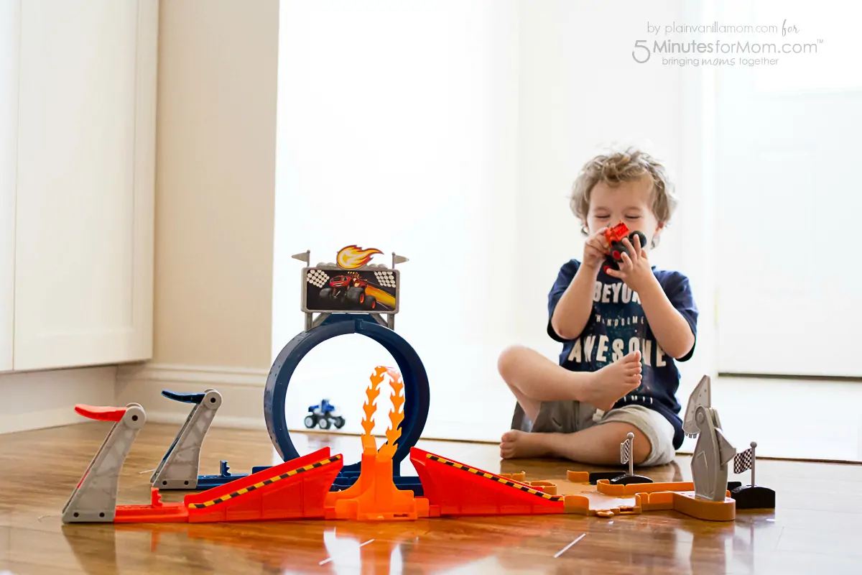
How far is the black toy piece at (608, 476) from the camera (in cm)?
116.2
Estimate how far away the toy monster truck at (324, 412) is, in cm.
168.1
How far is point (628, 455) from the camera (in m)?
1.090
